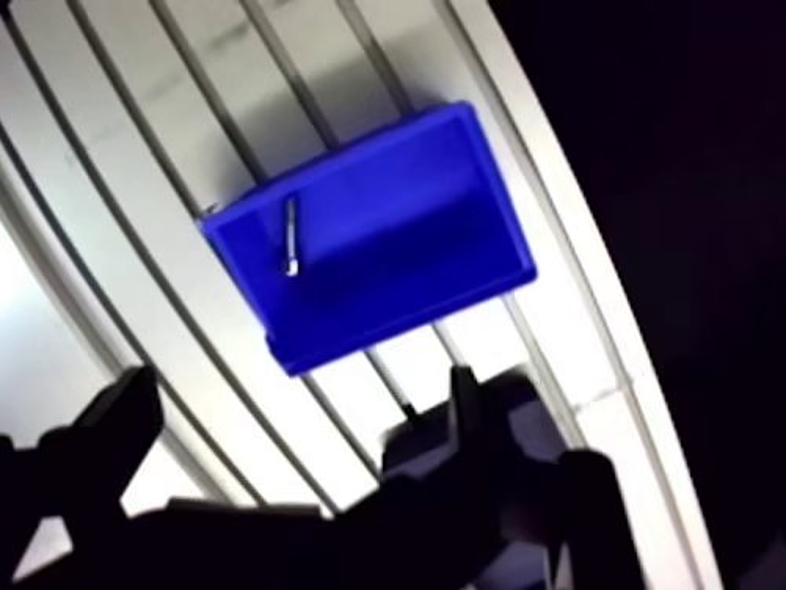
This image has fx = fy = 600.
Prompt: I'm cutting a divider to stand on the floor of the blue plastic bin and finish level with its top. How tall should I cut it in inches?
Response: 2.8

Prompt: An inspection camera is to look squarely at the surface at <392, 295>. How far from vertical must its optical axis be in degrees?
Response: 83

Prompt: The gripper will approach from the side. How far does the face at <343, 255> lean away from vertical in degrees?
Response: 86

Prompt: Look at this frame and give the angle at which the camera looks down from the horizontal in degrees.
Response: 69

